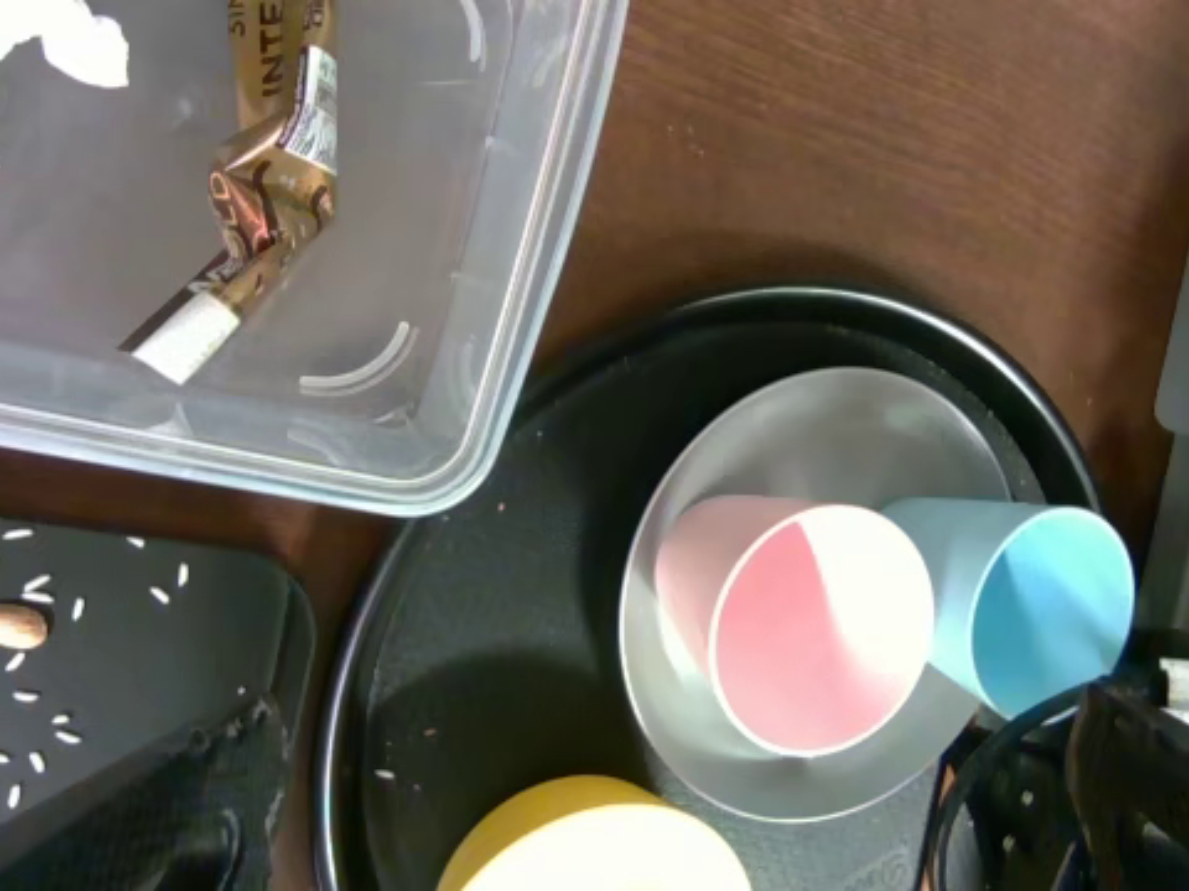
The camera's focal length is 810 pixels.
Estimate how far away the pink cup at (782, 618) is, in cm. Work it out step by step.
Real span ≈ 7.5 cm
Opposite edges: (702, 671), (907, 539)
Span in the image = √((907 − 702)² + (671 − 539)²) = 244 px
Distance from the camera = focal length × real span ÷ span in the image = 810 × 7.5 ÷ 244 = 24.9 cm
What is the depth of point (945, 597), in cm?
27.9
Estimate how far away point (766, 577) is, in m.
0.24
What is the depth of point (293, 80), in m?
0.22
